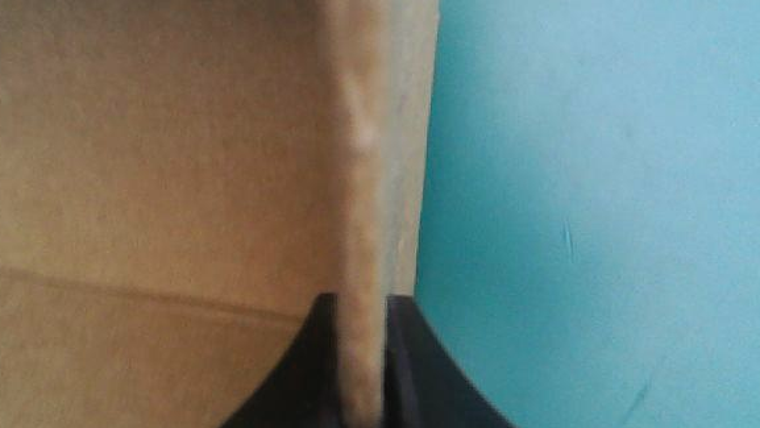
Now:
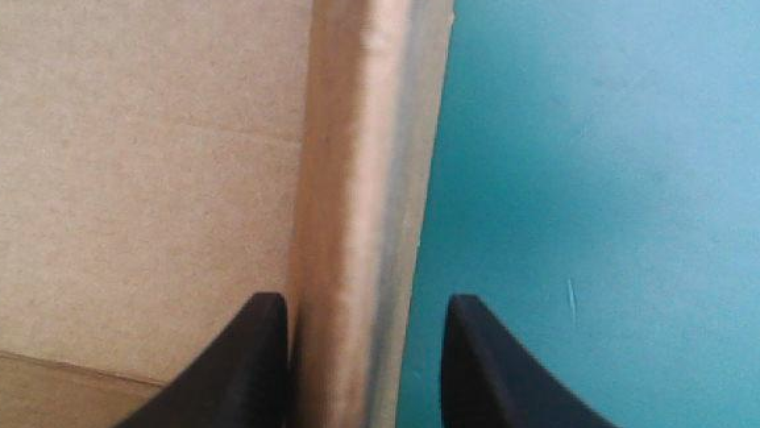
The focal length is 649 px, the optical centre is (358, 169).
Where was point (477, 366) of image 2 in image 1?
on the gripper
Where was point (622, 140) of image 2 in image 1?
[609, 95]
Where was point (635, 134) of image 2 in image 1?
[619, 90]
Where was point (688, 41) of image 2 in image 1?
[654, 20]
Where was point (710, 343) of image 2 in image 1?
[687, 257]
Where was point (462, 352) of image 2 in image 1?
on the gripper
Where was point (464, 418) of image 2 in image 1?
on the gripper
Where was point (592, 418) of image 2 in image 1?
on the gripper
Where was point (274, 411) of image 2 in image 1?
on the gripper
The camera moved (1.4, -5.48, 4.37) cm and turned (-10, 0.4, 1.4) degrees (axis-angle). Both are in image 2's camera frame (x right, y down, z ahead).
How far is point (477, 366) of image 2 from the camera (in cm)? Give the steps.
In image 1: it moves with the camera, so can't triangulate
Estimated depth ≈ 9.4 cm
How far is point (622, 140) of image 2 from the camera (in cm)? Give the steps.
In image 1: (609, 95)
Lens distortion: small
With the camera's turn undone = (609, 95) rotated by (10, -0.4, -1.4) degrees = (610, -29)
Parallax in y = -29 − 140 = -169 px
Pixels from centre = -29 − 169 = -198 px
Depth = (focal length × move down − pixels from centre × move ahead) / parallax = (649 × (-5.48) − (-198) × 4.37) / (-169) = (-3556.52 − (-865.26)) / (-169) = -2691.26 / (-169) = 15.9 cm
